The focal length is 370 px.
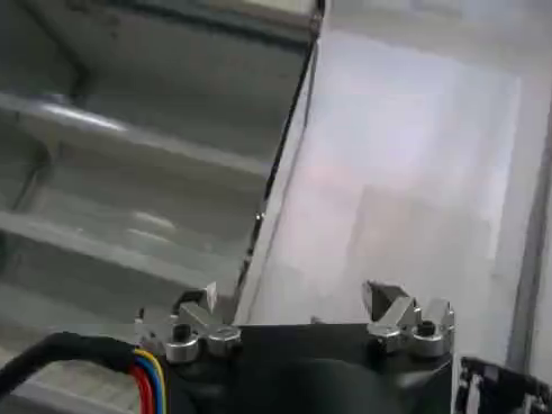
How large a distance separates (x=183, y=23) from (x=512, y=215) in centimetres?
152.9

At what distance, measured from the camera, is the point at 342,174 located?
1.648 metres

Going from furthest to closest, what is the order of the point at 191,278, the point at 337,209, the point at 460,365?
1. the point at 337,209
2. the point at 460,365
3. the point at 191,278

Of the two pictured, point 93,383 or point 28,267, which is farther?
point 28,267

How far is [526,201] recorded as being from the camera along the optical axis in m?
1.628

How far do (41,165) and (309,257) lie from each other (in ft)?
3.657

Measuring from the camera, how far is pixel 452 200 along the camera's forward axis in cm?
163.2

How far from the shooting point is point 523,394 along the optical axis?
0.982 metres

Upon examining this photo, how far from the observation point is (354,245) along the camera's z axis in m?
1.579

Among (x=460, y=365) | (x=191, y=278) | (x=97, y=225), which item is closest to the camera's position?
(x=191, y=278)

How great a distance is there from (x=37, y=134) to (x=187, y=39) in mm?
649

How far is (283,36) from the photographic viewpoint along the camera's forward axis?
1.062 m

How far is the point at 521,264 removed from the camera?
5.175ft

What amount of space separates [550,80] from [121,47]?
190.8 centimetres

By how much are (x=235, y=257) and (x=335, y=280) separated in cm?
44.4

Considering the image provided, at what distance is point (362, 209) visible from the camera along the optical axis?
1.615 meters

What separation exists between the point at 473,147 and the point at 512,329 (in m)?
0.803

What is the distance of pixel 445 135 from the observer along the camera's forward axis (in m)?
1.698

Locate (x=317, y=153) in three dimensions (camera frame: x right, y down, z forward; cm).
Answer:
(18.6, -23.8, 167.0)

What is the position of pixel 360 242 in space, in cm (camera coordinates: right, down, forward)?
(35.9, 15.1, 158.2)

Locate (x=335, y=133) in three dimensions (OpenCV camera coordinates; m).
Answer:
(0.270, -0.333, 1.695)

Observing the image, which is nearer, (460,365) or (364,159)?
(460,365)
